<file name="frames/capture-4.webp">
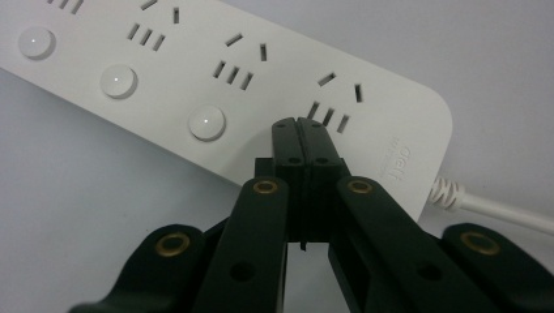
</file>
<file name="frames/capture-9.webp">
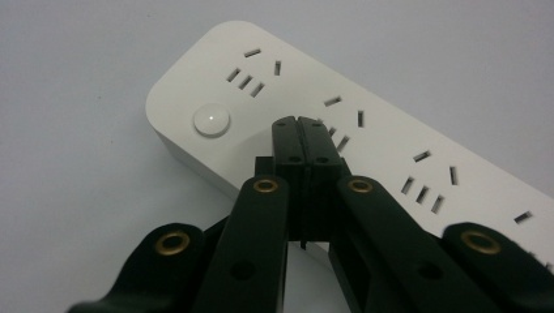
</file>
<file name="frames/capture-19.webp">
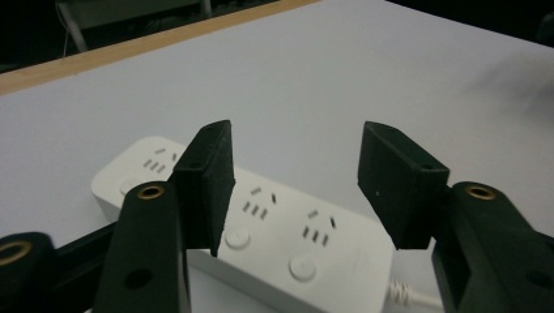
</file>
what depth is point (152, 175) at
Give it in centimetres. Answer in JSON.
{"answer_cm": 20.3}
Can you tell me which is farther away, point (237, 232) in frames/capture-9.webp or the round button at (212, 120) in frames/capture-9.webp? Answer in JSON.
{"answer": "round button at (212, 120) in frames/capture-9.webp"}
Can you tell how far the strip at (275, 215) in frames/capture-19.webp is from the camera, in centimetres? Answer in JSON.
{"answer_cm": 18.5}
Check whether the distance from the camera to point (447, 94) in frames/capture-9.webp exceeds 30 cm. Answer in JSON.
{"answer": false}
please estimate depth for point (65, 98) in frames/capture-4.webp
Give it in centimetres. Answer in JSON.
{"answer_cm": 11.7}
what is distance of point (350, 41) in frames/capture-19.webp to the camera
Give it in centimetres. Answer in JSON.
{"answer_cm": 47.0}
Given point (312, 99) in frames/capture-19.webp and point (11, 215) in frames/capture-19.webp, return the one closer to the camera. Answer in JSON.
{"answer": "point (11, 215) in frames/capture-19.webp"}
